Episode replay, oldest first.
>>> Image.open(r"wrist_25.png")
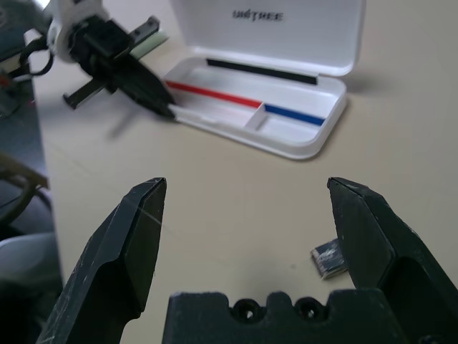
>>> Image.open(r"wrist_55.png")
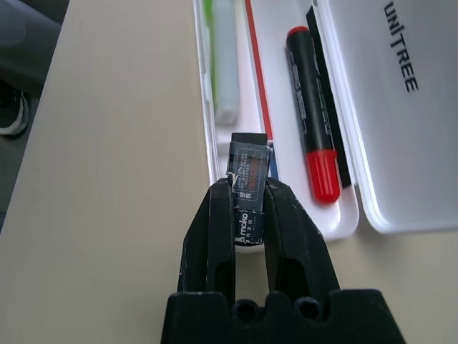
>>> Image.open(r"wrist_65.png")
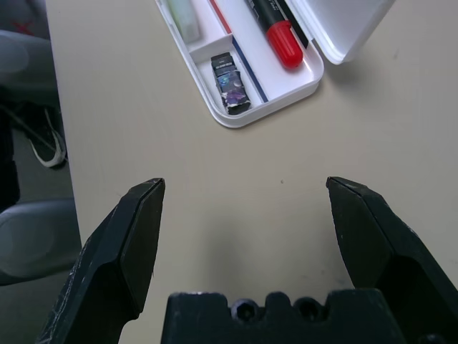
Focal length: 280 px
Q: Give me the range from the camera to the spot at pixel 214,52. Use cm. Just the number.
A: 21.6
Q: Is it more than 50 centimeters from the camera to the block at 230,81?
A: No.
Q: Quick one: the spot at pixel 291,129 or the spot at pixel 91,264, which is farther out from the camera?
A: spot at pixel 291,129
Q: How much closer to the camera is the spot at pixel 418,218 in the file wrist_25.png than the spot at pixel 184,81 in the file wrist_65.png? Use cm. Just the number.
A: 3.9
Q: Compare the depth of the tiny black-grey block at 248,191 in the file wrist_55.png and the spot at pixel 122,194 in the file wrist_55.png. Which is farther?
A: spot at pixel 122,194 in the file wrist_55.png
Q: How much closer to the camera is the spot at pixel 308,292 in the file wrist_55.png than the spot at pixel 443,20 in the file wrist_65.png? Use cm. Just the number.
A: 14.9
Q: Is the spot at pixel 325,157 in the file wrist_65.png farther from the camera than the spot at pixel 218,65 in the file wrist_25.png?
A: No.
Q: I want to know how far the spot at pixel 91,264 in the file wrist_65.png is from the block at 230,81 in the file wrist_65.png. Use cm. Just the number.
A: 16.4
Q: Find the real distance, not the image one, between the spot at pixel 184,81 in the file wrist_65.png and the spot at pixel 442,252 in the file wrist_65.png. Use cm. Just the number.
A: 21.8
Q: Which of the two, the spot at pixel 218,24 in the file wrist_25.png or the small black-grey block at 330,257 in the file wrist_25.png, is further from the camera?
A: spot at pixel 218,24 in the file wrist_25.png
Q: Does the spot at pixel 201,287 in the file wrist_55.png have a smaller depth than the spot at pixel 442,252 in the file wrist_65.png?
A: Yes.
